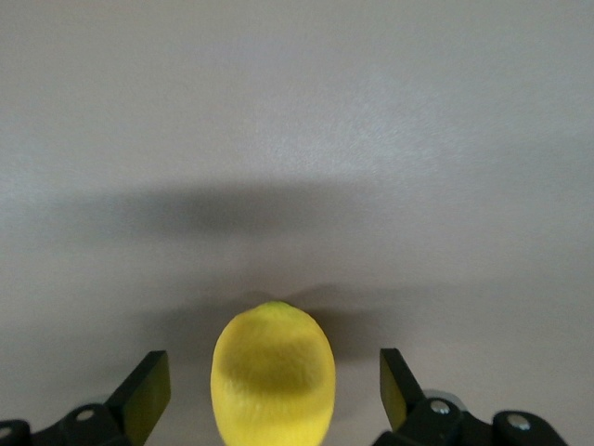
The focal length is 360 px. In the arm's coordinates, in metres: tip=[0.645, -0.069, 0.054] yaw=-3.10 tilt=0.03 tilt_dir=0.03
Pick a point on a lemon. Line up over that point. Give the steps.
Lemon: pixel (273, 373)
Spot straight below the gripper: (275, 355)
Error right in the picture: about 0.000 m
Error up in the picture: about -0.005 m
Picture right, in the arm's axes = (cos(yaw), sin(yaw)) = (cos(-3.10), sin(-3.10)) = (-0.999, -0.042)
Picture up, in the arm's axes = (-sin(yaw), cos(yaw)) = (0.042, -0.999)
Move = error right * picture right + error up * picture up = 0.000 * (-0.999, -0.042) + (-0.005) * (0.042, -0.999) = (0.000, 0.005) m
Goal = tip + move = (0.645, -0.069) + (0.000, 0.005) = (0.645, -0.064) m
Distance to move = sqrt(0.000^2 + 0.005^2) = 0.005 m
Already lined up (within 0.02 m)? 0.005 < 0.02, so yes
